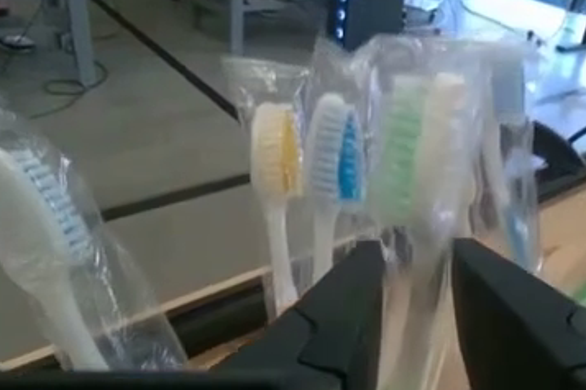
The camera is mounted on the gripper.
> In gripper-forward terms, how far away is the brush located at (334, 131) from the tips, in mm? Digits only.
29
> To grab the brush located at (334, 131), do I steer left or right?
left
